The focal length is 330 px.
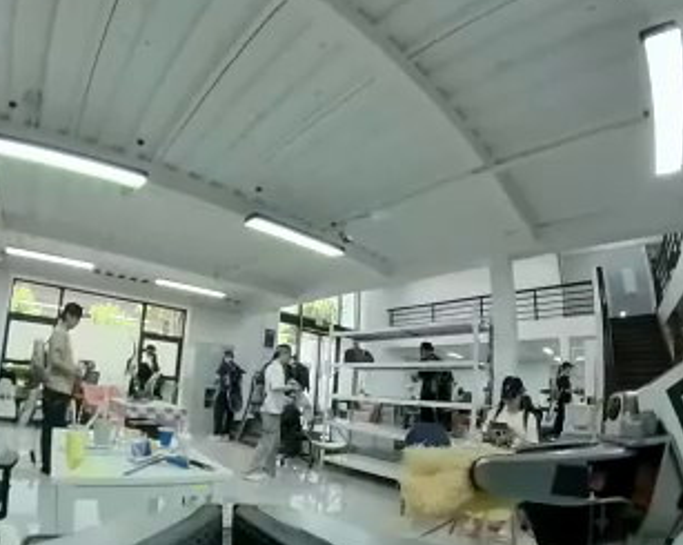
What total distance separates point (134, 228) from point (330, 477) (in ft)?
13.031

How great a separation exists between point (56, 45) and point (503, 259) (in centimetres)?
444.1

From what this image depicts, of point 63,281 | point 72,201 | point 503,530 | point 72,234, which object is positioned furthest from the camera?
point 63,281

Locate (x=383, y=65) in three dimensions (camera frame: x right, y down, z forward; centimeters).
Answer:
(27.1, -108.1, 176.0)

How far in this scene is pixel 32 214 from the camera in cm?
294.3

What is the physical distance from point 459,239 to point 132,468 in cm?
409.5

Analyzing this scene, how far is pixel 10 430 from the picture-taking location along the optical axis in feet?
8.847

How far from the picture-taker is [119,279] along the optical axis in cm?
454.8

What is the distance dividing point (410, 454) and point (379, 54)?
1.914m

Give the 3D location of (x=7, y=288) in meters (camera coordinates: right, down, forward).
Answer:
(-4.951, -0.007, 3.463)

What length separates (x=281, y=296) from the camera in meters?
5.378

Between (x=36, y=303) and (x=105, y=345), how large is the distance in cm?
134.7

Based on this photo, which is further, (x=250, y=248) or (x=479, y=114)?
(x=250, y=248)

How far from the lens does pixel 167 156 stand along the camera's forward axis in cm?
257.0

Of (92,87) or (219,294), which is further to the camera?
(219,294)

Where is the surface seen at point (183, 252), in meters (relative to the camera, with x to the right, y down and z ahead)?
(-2.180, -0.347, 4.412)

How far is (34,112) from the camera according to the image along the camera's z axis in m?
1.747

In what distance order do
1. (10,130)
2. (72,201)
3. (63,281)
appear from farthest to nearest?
(63,281) → (72,201) → (10,130)

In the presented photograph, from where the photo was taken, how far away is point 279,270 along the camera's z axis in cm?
515.3

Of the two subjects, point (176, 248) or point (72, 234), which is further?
point (176, 248)

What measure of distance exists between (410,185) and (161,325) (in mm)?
4105

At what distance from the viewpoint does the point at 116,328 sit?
4.439 meters

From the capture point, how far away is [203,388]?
186.06 inches
